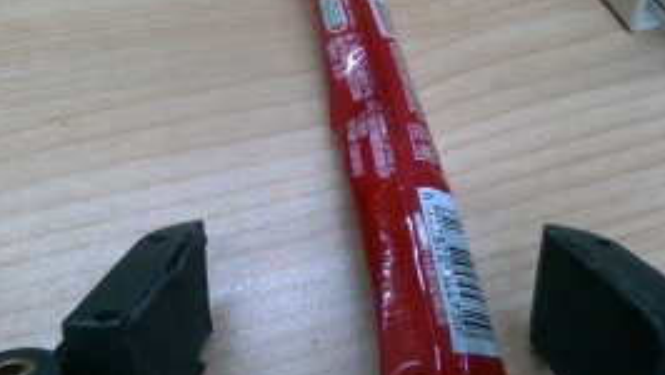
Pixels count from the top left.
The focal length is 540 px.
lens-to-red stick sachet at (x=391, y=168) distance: 4 in
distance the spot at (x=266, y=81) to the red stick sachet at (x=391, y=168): 2 in
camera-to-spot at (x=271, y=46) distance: 6 in
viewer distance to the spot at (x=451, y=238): 4 in
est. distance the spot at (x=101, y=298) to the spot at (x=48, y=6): 5 in
